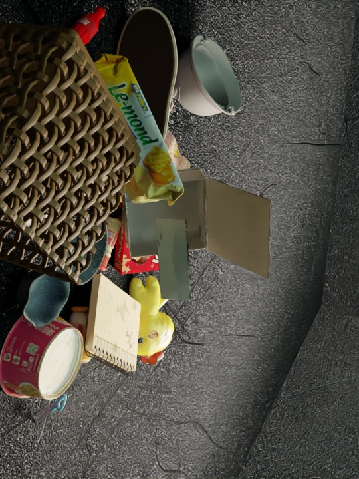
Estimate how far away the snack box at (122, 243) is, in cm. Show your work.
Edges: (121, 216), (158, 268)
Actual size parallel to the image plane: about 14.0 cm
Size in pixels = sqrt((158 - 121)^2 + (268 - 216)^2) = 64 px
Focal length: about 610 px
Depth = focal length * actual size / size in pixels = 610 * 14.0 / 64 = 133.4 cm
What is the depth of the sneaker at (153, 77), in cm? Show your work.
Edges: (146, 7), (163, 135)
Actual size parallel to the image plane: about 25.2 cm
Size in pixels = sqrt((163 - 146)^2 + (135 - 7)^2) = 129 px
Depth = focal length * actual size / size in pixels = 610 * 25.2 / 129 = 119.2 cm
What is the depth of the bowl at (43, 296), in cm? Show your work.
Edges: (35, 273), (35, 327)
Actual size parallel to the image plane: about 9.4 cm
Size in pixels = 327 - 273 = 54 px
Depth = focal length * actual size / size in pixels = 610 * 9.4 / 54 = 106.2 cm
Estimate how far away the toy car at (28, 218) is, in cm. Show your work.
Edges: (1, 208), (48, 208)
Actual size parallel to the image plane: about 7.6 cm
Size in pixels = 48 - 1 = 47 px
Depth = focal length * actual size / size in pixels = 610 * 7.6 / 47 = 98.6 cm
